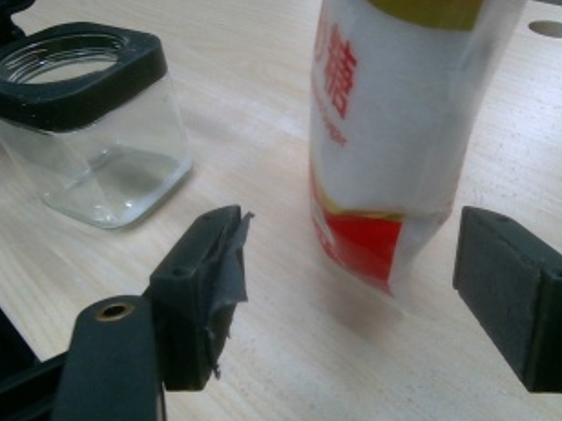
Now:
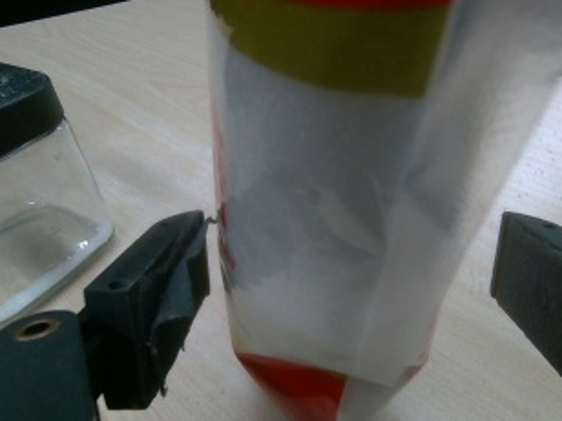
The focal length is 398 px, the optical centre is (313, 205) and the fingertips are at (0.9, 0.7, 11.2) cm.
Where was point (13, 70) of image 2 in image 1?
[128, 32]
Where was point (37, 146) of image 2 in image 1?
[153, 91]
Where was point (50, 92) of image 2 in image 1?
[161, 49]
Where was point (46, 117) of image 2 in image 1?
[158, 69]
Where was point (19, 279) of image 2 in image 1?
[126, 199]
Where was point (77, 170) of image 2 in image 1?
[172, 113]
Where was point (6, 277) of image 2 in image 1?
[117, 198]
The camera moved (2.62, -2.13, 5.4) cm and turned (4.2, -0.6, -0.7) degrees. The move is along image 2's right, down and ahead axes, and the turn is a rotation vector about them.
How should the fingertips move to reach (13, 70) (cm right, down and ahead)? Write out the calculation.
Match in image 1: (128, 32)
Lens distortion: small
Corrected for the turn = (128, 32) rotated by (-4.2, 0.6, 0.7) degrees = (140, 64)
Disparity in x = 140 − 13 = 127 px
Pixels from centre = 140 − 313 = -173 px
Depth = (focal length × move right − pixels from centre × move ahead) ÷ disparity = (398 × 2.62 − (-173) × 5.4) ÷ 127 = (1042.76 − (-934.2)) ÷ 127 = 1976.96 ÷ 127 = 15.6 cm
Right of the camera ≈ -11.9 cm
Down from the camera ≈ -5.4 cm
Offset = (right, down, depth) − fingertips = (-11.9, -5.4, 15.6) − (0.9, 0.7, 11.2) = (-12.8, -6.1, 4.4) cm
Would the fingertips close on that exact spot? no
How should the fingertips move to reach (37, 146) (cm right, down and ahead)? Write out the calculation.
Match in image 1: (153, 91)
Lens distortion: small
Corrected for the turn = (153, 91) rotated by (-4.2, 0.6, 0.7) degrees = (162, 121)
Disparity in x = 162 − 37 = 125 px
Pixels from centre = 162 − 313 = -151 px
Depth = (focal length × move right − pixels from centre × move ahead) ÷ disparity = (398 × 2.62 − (-151) × 5.4) ÷ 125 = (1042.76 − (-815.4)) ÷ 125 = 1858.16 ÷ 125 = 14.9 cm
Right of the camera = (x − centre x) × depth ÷ focal length = (37 − 313) × 14.9 ÷ 398 = -10.3 cm
Down from the camera = (y − centre y) × depth ÷ focal length = (146 − 205) × 14.9 ÷ 398 = -2.2 cm
Offset = (right, down, depth) − fingertips = (-10.3, -2.2, 14.9) − (0.9, 0.7, 11.2) = (-11.2, -2.9, 3.7) cm
Would the fingertips close on that exact spot? no
